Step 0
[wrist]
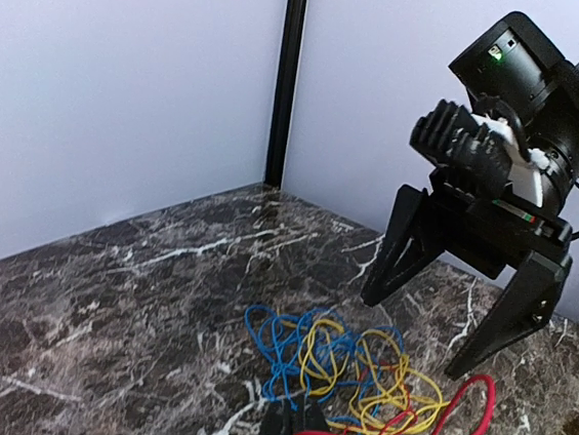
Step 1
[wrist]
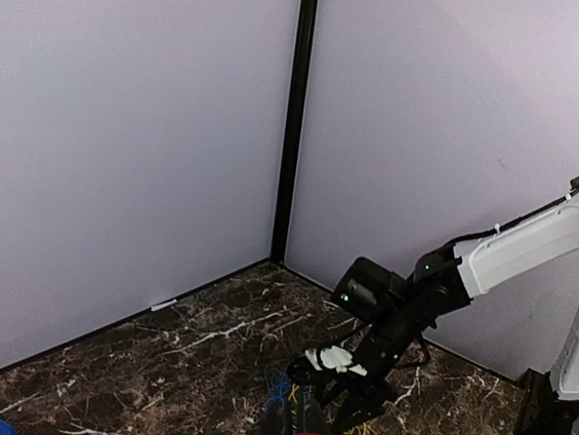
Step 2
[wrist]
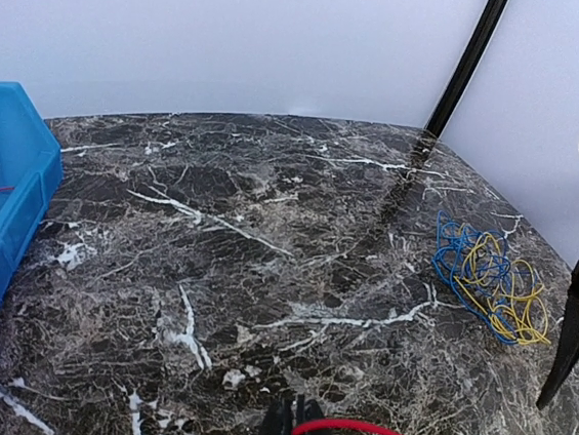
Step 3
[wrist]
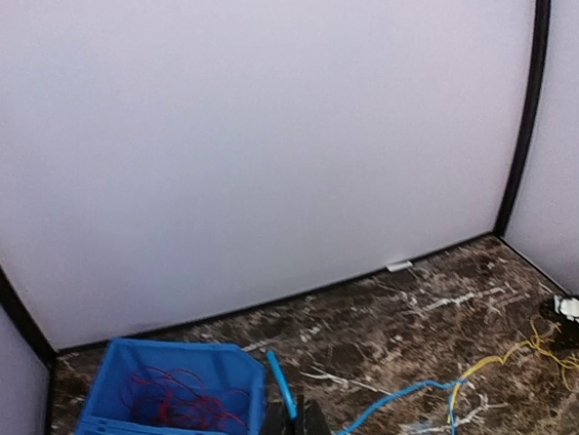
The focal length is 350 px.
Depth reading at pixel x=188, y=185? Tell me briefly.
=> Estimated at 21.5 in.
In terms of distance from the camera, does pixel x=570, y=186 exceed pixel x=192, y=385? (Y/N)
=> Y
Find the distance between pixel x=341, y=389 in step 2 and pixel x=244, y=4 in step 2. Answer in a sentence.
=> I get 18.7 in.
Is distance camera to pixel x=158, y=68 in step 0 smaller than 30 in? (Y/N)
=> Y
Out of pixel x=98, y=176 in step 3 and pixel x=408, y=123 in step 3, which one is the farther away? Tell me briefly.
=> Probably pixel x=408, y=123 in step 3.
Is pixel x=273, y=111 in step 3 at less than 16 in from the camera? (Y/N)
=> N
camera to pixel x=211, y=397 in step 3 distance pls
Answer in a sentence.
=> That's 20.1 in.
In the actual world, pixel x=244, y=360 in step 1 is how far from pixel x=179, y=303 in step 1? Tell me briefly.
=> 8.4 in
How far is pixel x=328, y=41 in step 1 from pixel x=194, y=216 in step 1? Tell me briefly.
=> Somewhere around 20.2 in.
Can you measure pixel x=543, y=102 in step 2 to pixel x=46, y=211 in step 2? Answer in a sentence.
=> It comes to 32.7 in.
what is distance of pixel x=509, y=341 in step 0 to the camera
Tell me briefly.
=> Maybe 6.6 in.
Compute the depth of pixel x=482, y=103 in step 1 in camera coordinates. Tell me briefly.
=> 22.8 in.
